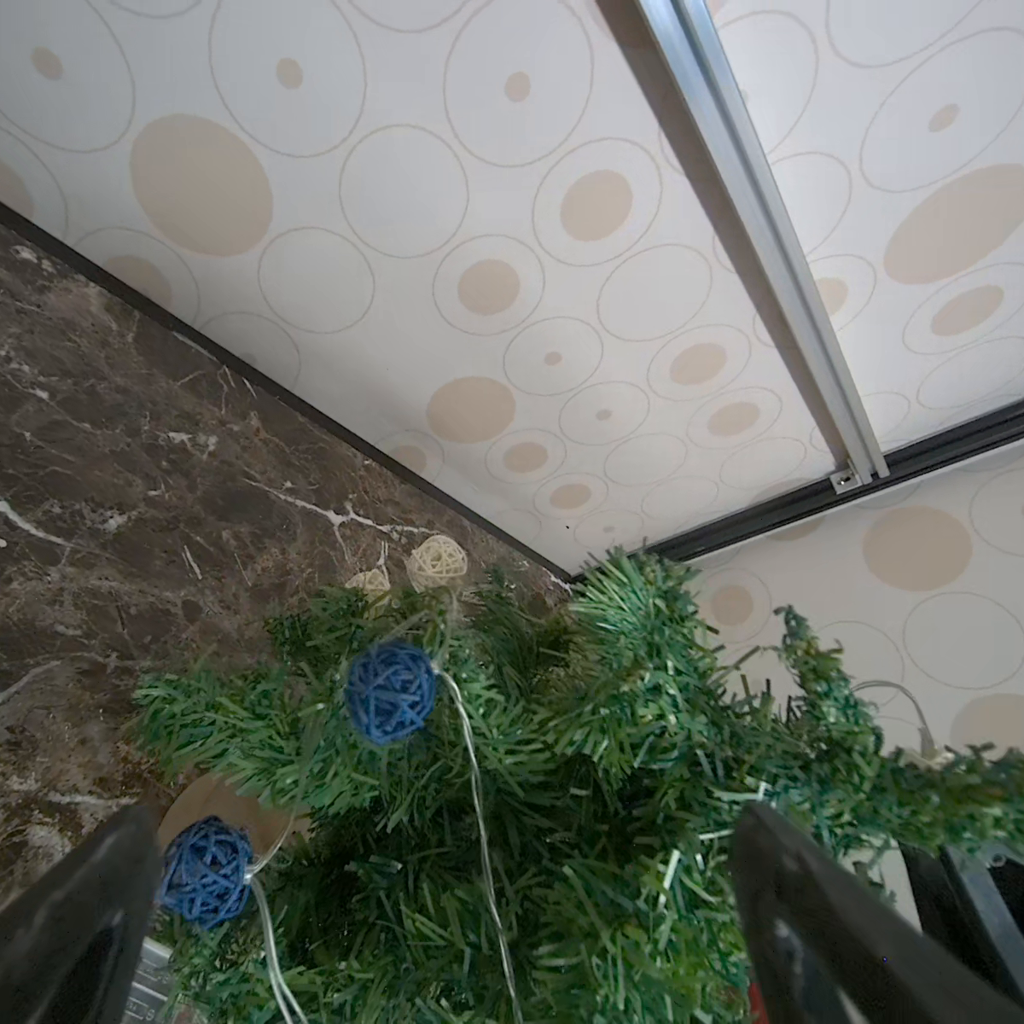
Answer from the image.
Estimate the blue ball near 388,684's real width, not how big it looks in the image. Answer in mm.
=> ~27 mm
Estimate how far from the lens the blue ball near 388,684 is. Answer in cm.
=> ~17.0 cm
